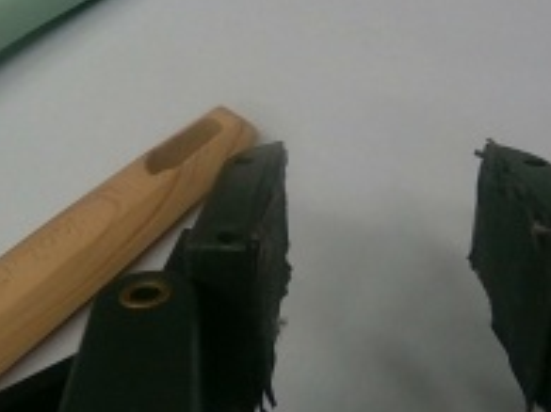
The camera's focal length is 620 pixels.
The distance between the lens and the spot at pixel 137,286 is 7.4 cm.
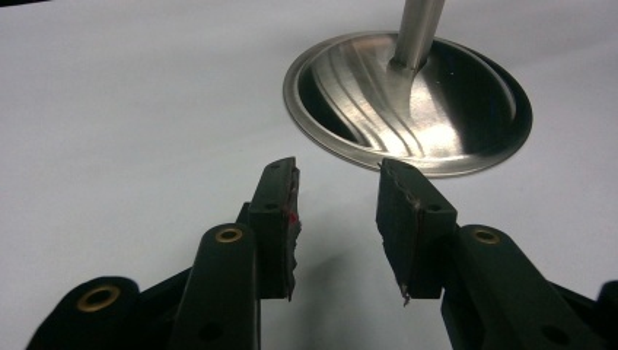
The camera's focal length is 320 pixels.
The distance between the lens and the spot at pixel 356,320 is 11.1 cm.
